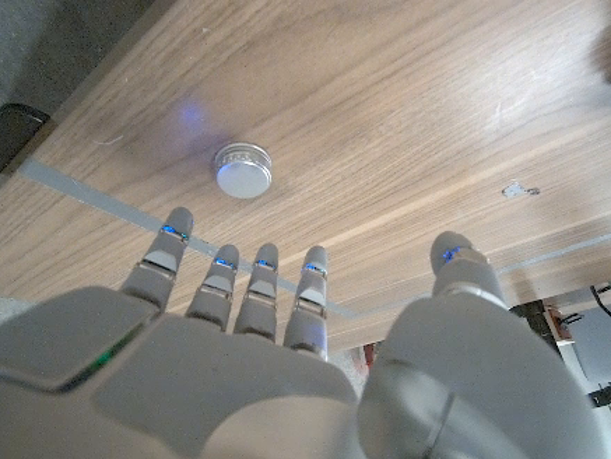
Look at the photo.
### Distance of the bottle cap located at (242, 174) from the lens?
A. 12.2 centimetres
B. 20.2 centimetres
B

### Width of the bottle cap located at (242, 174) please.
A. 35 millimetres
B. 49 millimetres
A

